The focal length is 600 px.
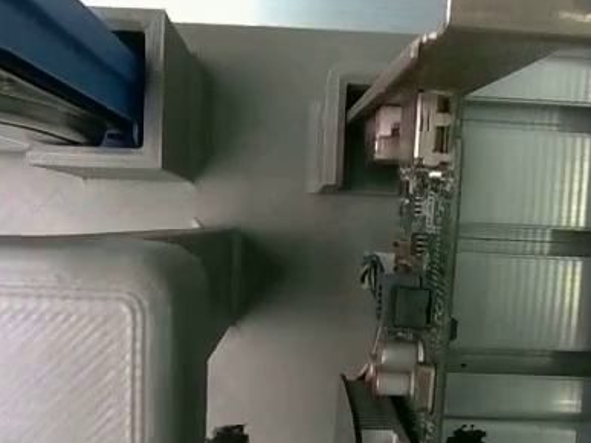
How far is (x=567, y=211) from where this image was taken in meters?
0.190

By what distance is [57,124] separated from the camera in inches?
5.08

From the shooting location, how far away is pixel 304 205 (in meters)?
0.187

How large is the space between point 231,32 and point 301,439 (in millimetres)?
129

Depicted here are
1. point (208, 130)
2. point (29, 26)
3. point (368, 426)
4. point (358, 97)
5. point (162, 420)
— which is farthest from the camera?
point (208, 130)

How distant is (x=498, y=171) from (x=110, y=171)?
4.61 inches

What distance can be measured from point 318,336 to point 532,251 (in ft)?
0.243

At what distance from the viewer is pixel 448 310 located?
0.112 meters

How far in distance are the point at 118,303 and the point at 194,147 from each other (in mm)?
136

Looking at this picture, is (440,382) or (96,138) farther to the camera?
(96,138)

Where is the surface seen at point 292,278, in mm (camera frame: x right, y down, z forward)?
(-1, 18, 187)

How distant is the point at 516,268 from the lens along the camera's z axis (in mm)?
191

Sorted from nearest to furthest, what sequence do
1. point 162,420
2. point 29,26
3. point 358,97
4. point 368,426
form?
1. point 162,420
2. point 29,26
3. point 368,426
4. point 358,97

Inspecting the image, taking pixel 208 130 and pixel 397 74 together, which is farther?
pixel 208 130

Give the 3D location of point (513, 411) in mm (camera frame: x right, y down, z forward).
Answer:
(72, 63, 192)

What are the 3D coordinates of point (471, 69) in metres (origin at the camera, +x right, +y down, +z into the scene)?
(0.026, -0.022, 0.089)

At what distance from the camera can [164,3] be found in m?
0.193

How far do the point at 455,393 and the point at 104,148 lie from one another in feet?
0.431

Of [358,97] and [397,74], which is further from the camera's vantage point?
[358,97]

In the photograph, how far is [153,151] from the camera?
14.8 cm

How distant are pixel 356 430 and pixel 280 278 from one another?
0.242 feet

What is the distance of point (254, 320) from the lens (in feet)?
0.615

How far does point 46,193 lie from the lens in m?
0.187
